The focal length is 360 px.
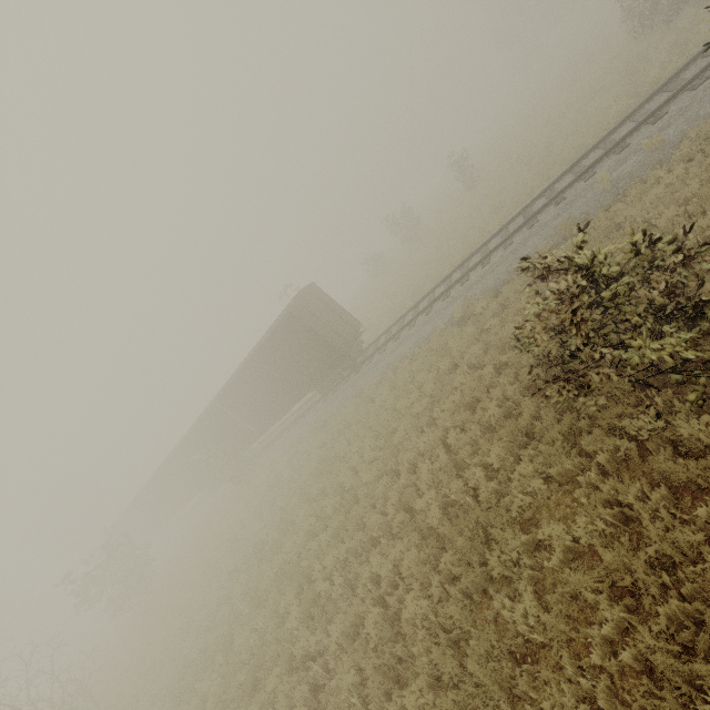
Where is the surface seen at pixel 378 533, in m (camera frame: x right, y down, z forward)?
(0.60, 4.48, 8.94)

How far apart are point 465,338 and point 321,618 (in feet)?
28.5

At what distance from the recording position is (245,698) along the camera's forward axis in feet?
28.1

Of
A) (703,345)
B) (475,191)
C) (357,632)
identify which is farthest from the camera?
(475,191)

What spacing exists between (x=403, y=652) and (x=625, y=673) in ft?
11.8

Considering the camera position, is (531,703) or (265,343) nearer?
(531,703)

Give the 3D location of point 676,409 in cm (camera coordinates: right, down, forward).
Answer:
(470, 80, 519)

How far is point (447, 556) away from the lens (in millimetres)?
6562

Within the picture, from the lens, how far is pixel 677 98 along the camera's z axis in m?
10.4

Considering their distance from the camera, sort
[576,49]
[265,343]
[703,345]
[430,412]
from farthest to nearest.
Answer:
[576,49] → [265,343] → [430,412] → [703,345]

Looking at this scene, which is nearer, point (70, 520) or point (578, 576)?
point (578, 576)

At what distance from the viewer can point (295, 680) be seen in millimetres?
7465

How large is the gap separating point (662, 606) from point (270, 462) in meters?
20.8

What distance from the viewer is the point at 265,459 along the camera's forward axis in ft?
77.7

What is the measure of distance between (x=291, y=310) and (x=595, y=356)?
13801 mm

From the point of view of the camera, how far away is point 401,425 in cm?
1179

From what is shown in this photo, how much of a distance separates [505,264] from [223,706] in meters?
15.4

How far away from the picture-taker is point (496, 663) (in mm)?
4602

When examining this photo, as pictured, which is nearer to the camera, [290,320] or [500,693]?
[500,693]

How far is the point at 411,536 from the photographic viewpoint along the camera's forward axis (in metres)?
7.83

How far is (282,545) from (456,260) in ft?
49.3

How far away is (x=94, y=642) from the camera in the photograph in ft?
96.6

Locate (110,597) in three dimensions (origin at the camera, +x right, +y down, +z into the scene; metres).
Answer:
(-15.25, 15.11, 22.12)
